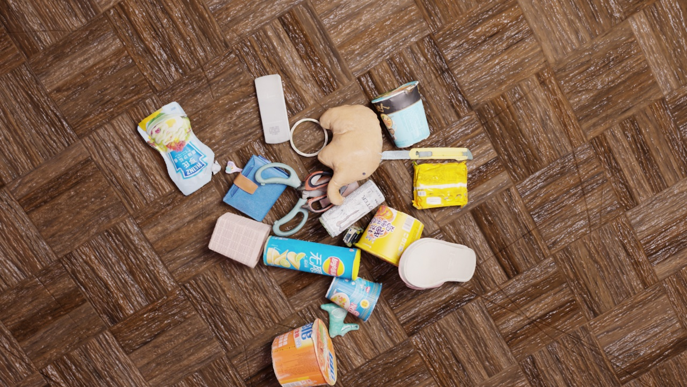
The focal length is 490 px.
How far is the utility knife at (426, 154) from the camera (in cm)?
113.3
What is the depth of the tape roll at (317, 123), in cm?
111.8
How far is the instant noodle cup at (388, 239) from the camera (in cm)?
110.1
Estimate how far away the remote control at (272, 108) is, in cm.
109.8
